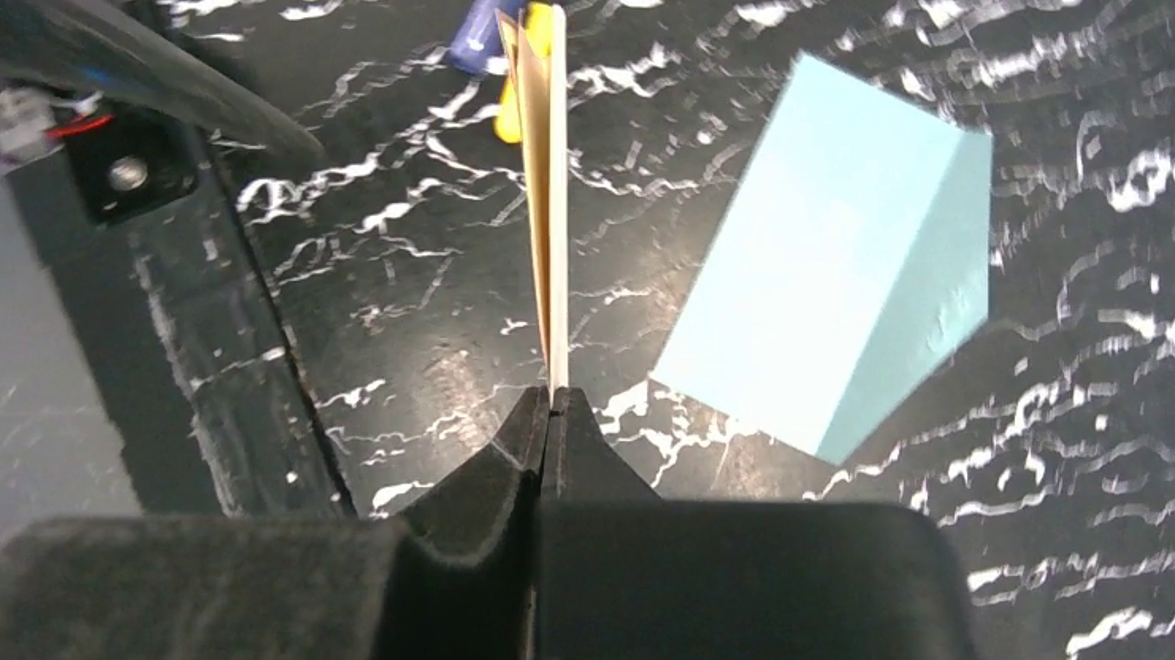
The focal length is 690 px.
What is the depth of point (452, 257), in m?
0.42
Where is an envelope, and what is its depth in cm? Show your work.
Location: (833, 265)
Edges: (776, 436), (925, 112)
Size in pixels = sqrt((925 - 776)^2 + (436 - 112)^2) = 357 px
Actual size: about 21.8 cm
Depth = focal length * actual size / size in pixels = 690 * 21.8 / 357 = 42.1 cm
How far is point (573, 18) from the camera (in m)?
0.42
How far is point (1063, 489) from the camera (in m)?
0.42
